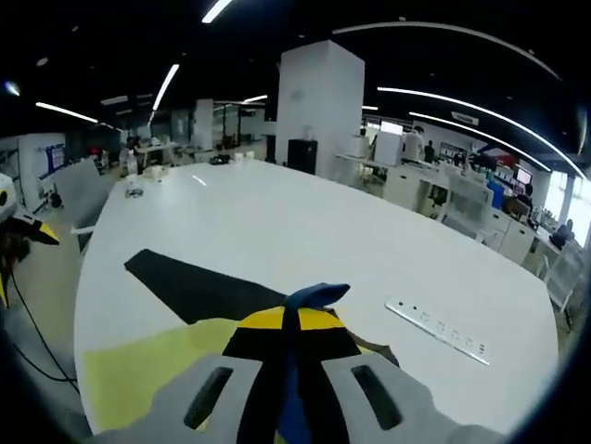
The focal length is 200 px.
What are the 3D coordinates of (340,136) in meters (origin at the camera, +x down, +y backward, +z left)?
(-1.306, -2.731, -0.695)

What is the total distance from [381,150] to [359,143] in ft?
0.996

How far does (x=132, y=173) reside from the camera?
2.778 ft

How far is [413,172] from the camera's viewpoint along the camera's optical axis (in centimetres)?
185.3

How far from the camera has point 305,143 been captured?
8.196ft

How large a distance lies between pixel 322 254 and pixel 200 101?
6.737 metres

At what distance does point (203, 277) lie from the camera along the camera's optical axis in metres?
0.359

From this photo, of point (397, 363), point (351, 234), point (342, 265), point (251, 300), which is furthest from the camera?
point (351, 234)

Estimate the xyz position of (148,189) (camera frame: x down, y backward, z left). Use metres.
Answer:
(-0.180, -0.837, 0.794)

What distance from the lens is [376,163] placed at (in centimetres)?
210.5

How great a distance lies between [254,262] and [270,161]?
3308 mm

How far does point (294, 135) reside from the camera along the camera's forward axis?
9.321 ft

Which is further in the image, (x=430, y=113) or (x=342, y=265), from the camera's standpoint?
(x=430, y=113)

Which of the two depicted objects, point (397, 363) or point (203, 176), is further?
point (203, 176)

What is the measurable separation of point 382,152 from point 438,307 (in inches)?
83.77

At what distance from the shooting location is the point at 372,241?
0.534m

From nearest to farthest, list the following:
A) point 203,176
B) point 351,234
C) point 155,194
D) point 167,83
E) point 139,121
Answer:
point 351,234 → point 155,194 → point 203,176 → point 167,83 → point 139,121

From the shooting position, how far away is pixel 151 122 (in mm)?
4348

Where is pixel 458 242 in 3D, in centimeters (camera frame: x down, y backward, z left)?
(7.8, -54.2, -61.2)

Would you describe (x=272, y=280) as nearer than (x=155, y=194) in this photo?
Yes

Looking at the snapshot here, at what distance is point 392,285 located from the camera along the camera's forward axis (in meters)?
0.373

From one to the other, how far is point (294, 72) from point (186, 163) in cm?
411.4

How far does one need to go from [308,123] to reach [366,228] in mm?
2495
